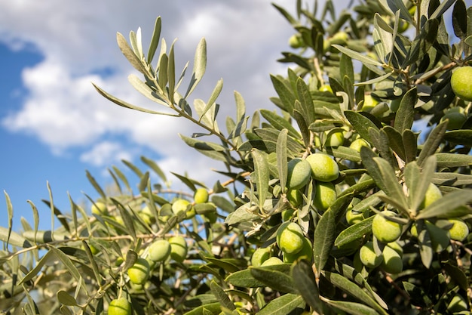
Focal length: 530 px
Q: Where along the depth axis is the unripe olive near (323, 167), counting from the camera?
A: 11.4 cm
B: 21.2 cm
C: 39.4 cm
A: C
Q: How far should the jaws open to grab the pale green olive near (289, 237)?
A: 2.0 cm
Q: How wide is the narrow leaf near (323, 239) from the gripper's point of view?
A: 1.4 cm
Q: how far is the narrow leaf near (323, 239) from the unripe olive near (323, 167) in real life
A: 2.6 cm
B: 5.4 cm
C: 1.3 cm
A: B
Q: What's the minimum gripper opening that fits around the unripe olive near (323, 167)?
A: 2.0 cm
B: 3.9 cm
A: A
Q: Can you estimate how long the narrow leaf near (323, 239) is?
A: 1.4 cm
B: 4.5 cm
C: 2.5 cm
D: 8.1 cm
A: B
Q: camera to the narrow leaf near (323, 239) distance pls
A: 77.0 cm
B: 37.7 cm
C: 110.0 cm
D: 53.9 cm
A: B
